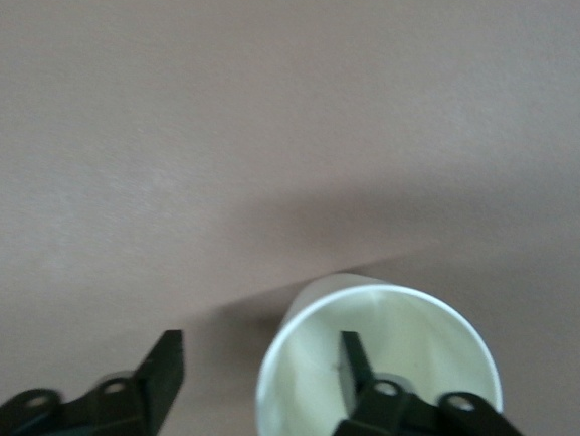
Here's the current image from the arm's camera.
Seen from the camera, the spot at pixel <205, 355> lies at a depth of 7.9 inches.
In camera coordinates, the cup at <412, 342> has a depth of 7.4 inches.
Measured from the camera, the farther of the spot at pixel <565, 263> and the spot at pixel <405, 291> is the spot at pixel <565, 263>.
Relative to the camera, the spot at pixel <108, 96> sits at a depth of 7.7 inches.
